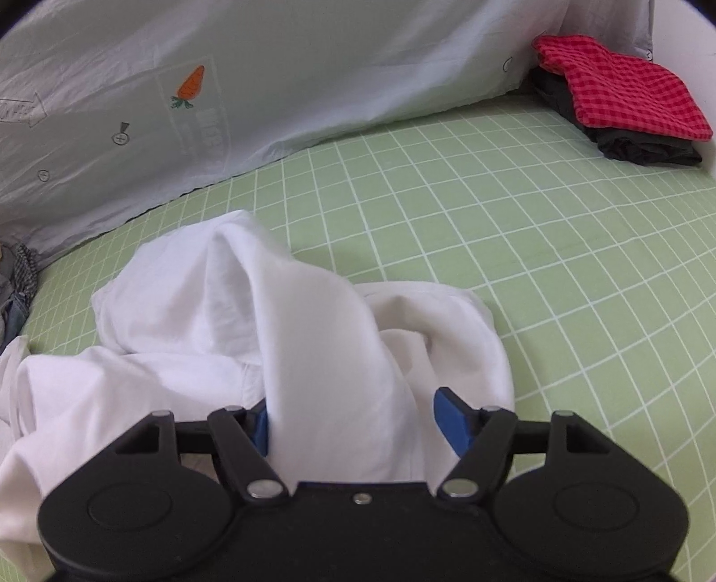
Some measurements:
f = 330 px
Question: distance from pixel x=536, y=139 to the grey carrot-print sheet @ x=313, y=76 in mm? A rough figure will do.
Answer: About 305 millimeters, straight-line.

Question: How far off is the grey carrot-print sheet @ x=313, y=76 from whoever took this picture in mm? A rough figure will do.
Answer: The camera is 362 millimeters from the grey carrot-print sheet @ x=313, y=76.

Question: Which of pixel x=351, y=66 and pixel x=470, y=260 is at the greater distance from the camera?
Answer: It would be pixel x=351, y=66.

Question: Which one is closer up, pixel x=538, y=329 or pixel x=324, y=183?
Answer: That's pixel x=538, y=329.

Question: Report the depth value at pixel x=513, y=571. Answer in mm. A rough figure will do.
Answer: Depth: 35 millimeters.

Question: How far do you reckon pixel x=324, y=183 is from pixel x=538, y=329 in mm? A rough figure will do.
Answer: Roughly 271 millimeters in a straight line.

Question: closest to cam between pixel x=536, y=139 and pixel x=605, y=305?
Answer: Pixel x=605, y=305 is in front.

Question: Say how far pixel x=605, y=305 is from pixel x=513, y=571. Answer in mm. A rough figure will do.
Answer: roughly 248 millimeters

